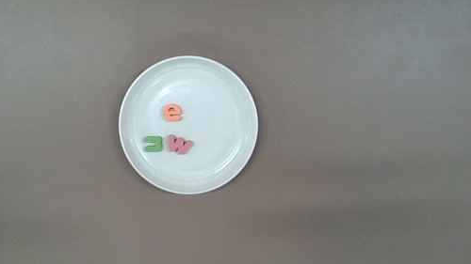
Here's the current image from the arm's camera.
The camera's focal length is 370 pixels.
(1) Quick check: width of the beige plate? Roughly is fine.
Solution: 8 inches
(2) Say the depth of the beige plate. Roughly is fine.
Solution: 21 inches
